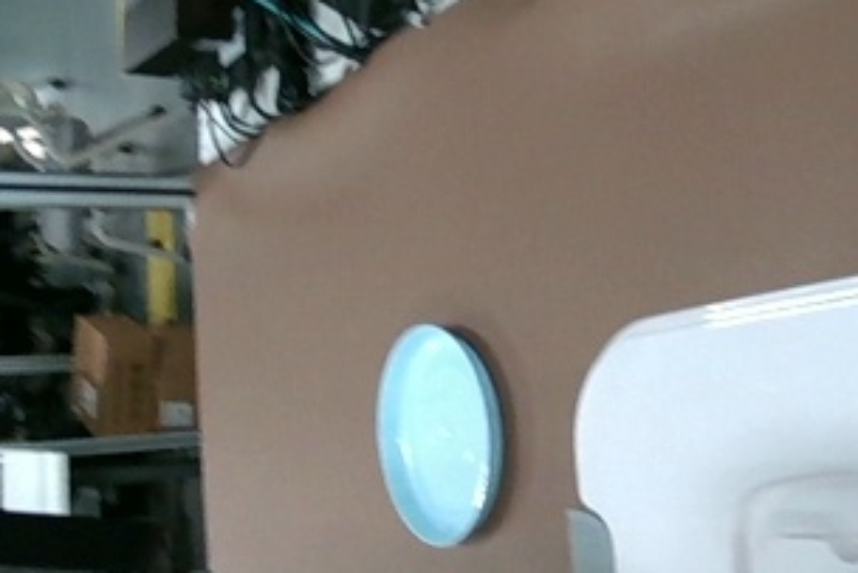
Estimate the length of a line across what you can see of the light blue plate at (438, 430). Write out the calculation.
Actual size ≈ 18.4 cm
Edges: (441, 328), (441, 546)
Size in the image = 546 - 328 = 218 px
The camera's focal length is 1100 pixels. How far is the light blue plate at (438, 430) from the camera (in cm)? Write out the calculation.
Depth = focal length * actual size / size in the image = 1100 * 18.4 / 218 = 92.8 cm
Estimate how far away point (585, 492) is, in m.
0.53
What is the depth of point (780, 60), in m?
0.63
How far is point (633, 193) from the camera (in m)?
0.74
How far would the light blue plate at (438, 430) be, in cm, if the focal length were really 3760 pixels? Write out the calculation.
Depth = focal length * actual size / size in the image = 3760 * 18.4 / 218 = 317.4 cm
